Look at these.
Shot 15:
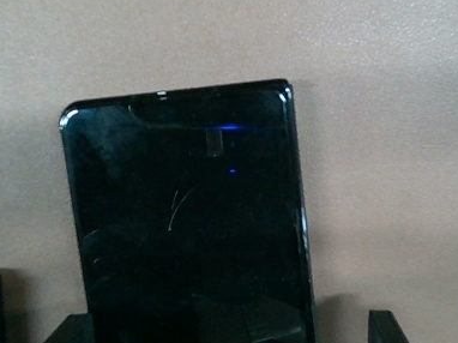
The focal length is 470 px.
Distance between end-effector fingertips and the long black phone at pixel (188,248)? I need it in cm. About 4.1 cm.
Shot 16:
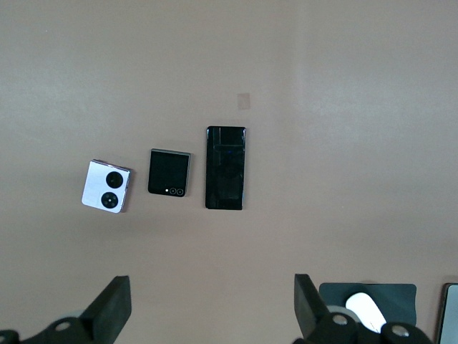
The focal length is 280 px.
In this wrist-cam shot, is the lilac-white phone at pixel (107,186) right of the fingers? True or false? False.
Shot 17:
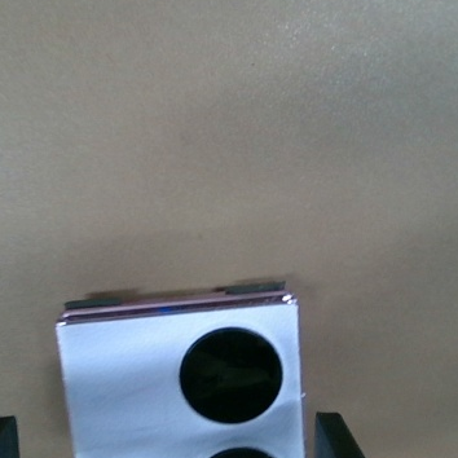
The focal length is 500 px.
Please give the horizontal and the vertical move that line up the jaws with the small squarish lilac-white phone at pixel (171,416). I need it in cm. 0.1 cm to the right and 0.5 cm up.
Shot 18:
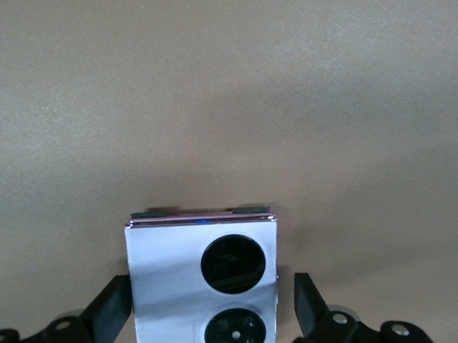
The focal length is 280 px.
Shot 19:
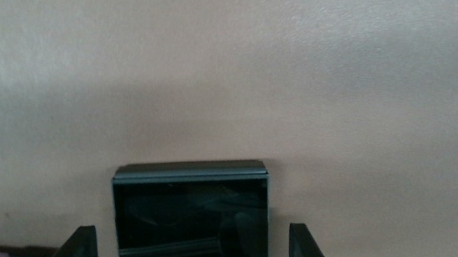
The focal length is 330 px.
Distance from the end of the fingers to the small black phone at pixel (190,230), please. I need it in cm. About 1.5 cm.
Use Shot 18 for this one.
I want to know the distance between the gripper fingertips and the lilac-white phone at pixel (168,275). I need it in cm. About 3.6 cm.
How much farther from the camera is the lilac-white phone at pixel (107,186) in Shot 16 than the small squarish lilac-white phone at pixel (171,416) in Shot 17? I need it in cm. 36.0 cm.
